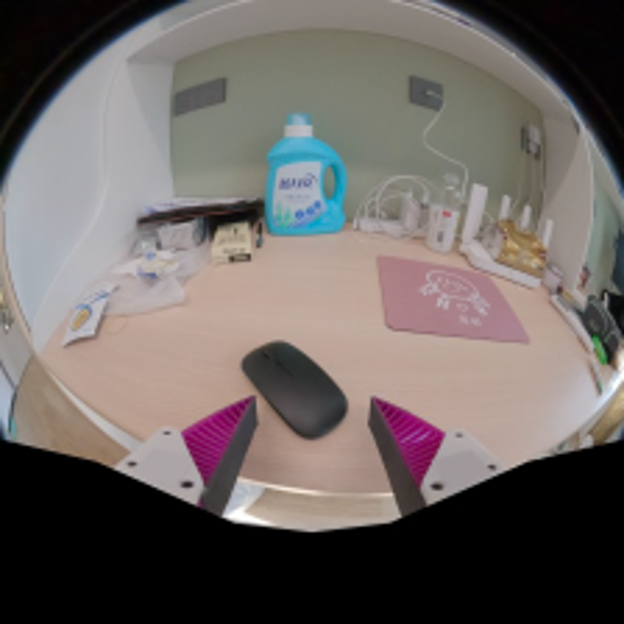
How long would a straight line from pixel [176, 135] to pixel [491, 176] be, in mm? 899mm
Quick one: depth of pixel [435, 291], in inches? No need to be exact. 14in
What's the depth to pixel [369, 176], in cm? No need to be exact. 53cm
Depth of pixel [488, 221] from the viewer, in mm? 527mm
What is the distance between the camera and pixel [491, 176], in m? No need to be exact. 0.45m
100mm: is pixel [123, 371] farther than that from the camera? Yes
